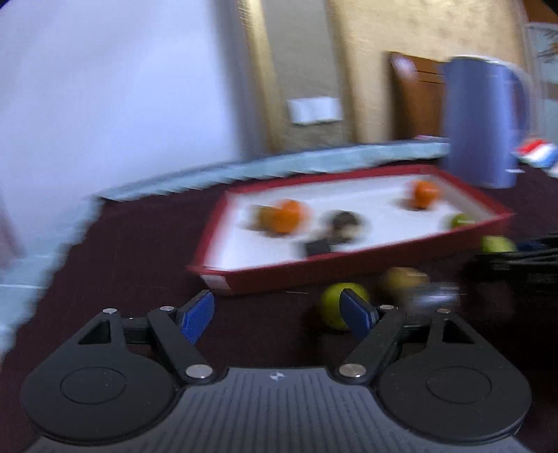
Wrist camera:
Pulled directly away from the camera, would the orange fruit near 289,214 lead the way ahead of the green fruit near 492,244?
Yes
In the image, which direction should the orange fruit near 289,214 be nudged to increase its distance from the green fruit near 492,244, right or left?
Left
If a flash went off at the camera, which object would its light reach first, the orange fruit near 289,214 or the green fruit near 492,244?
The green fruit
